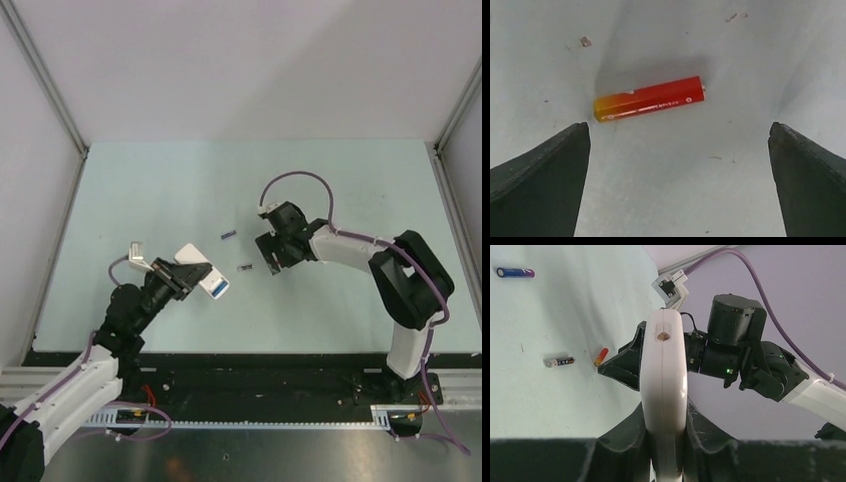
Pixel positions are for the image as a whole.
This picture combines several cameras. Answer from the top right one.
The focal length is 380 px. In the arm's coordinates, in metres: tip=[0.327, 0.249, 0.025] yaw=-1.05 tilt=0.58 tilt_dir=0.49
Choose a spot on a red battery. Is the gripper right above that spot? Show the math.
Red battery: at (649, 100)
Going straight down, the gripper lands at: (678, 122)
Error right in the picture ~ -0.011 m
Error up in the picture ~ 0.013 m
Picture right, in the arm's axes = (cos(yaw), sin(yaw)) = (cos(-1.05), sin(-1.05)) = (0.498, -0.867)
Picture up, in the arm's axes = (-sin(yaw), cos(yaw)) = (0.867, 0.498)
Move = error right * picture right + error up * picture up = -0.011 * (0.498, -0.867) + 0.013 * (0.867, 0.498) = (0.006, 0.016) m
New position = tip + move = (0.327, 0.249) + (0.006, 0.016) = (0.333, 0.265) m
Length of the move = sqrt(0.006**2 + 0.016**2) = 0.017 m
Lined up (within 0.02 m)? 0.017 < 0.02, so yes
